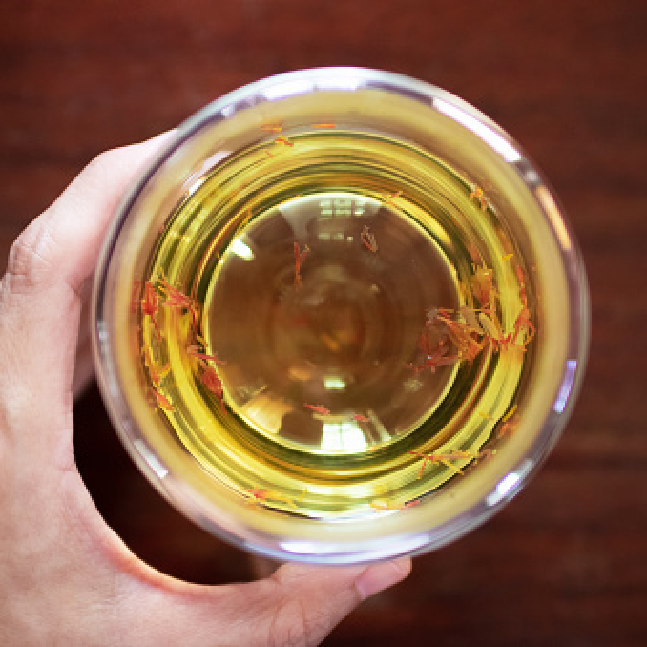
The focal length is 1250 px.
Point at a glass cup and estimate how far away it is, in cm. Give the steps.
Position in the image: (354, 285)
Edges: (239, 544), (441, 90)
Size in the image = √((441 − 239)² + (544 − 90)²) = 497 px
Actual size ≈ 8.8 cm
Depth = focal length × actual size / size in the image = 1250 × 8.8 / 497 = 22.1 cm
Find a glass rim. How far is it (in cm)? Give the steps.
Position in the image: (508, 159)
Edges: (268, 79), (455, 537)
Size in the image = √((455 − 268)² + (537 − 79)²) = 495 px
Actual size ≈ 8.2 cm
Depth = focal length × actual size / size in the image = 1250 × 8.2 / 495 = 20.7 cm
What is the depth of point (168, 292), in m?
0.221
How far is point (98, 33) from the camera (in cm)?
25.7
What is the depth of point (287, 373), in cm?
22.8
